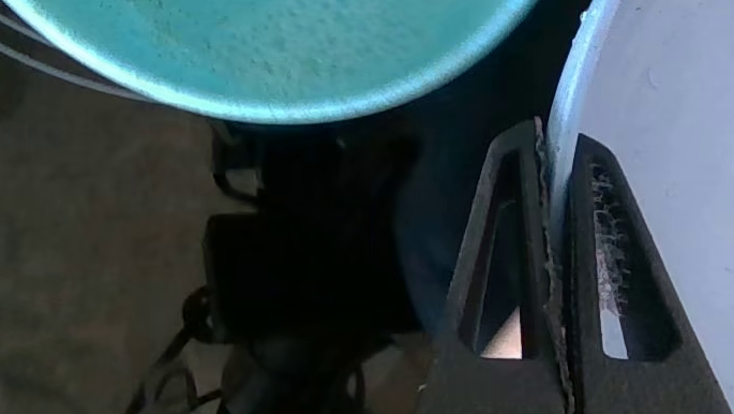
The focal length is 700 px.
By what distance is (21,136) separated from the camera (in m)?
0.202

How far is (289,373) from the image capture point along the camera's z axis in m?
0.187

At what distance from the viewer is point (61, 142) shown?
0.205 meters

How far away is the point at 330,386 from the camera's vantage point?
190 mm

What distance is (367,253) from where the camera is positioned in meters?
0.195
